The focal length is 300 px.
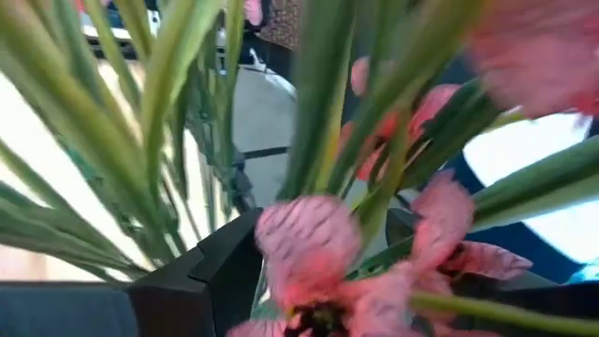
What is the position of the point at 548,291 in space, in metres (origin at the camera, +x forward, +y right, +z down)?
(0.048, 0.039, 0.019)

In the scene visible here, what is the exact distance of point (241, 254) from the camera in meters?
0.08

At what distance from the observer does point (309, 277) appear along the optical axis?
0.07 m

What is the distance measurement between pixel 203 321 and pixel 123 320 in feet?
0.07

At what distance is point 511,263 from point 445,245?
1.4 centimetres

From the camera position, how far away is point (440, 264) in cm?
7.3

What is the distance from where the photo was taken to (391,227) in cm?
10.0

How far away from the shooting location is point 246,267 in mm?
81

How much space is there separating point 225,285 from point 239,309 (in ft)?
0.05

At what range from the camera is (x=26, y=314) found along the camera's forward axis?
34 millimetres

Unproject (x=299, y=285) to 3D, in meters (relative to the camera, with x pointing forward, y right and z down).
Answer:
(0.069, -0.001, 0.026)

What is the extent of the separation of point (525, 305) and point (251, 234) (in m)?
0.06

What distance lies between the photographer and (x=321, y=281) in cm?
6.9

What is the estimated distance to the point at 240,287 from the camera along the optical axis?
0.08 meters

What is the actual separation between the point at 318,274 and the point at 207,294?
0.98 inches

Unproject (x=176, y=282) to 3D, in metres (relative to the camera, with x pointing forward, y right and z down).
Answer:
(0.058, -0.024, 0.021)

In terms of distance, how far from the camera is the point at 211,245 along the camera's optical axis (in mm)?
74
